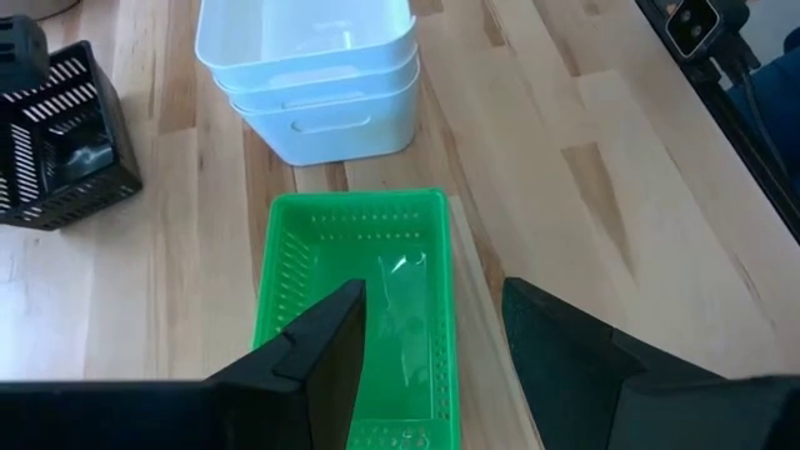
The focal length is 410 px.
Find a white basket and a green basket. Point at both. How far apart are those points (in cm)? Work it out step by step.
White basket: at (356, 129), depth ≈ 30.7 cm
Green basket: at (370, 236), depth ≈ 30.0 cm
Offset in the image plane ≈ 8.2 cm
Depth offset = 30.7 − 30.0 = 0.7 cm
Total distance = √(offset in the image plane² + depth offset²) = √(8.2² + 0.7²) = 8.2 cm
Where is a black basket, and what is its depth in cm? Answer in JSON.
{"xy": [68, 161], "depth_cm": 37.6}
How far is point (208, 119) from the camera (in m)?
0.382
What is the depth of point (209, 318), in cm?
30.8
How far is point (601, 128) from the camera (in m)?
0.344
